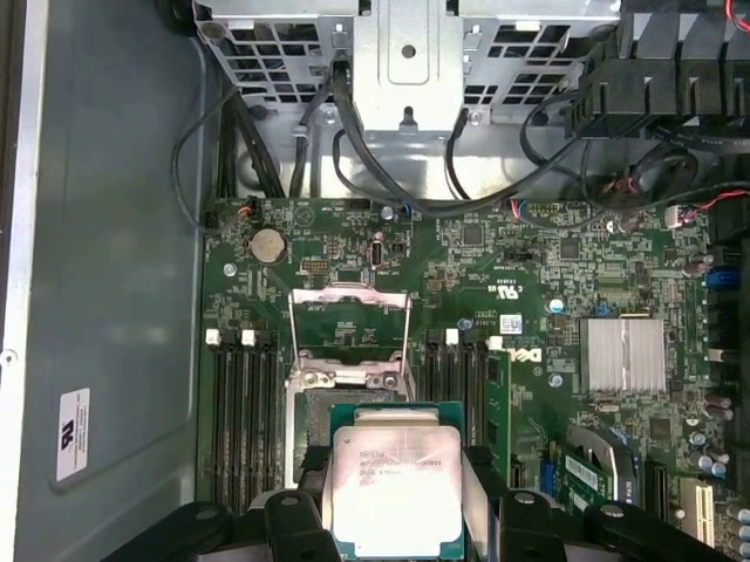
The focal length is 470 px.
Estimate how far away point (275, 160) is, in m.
0.301
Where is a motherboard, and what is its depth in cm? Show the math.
Pixel: (566, 334)
Endpoints: (201, 343), (709, 379)
Size in pixels = sqrt((709 - 201)**2 + (379 - 343)**2) = 509 px
True size ~ 29.4 cm
Distance = focal length * true size / size in pixels = 470 * 29.4 / 509 = 27.1 cm
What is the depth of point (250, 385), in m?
0.271
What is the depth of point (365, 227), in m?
0.281
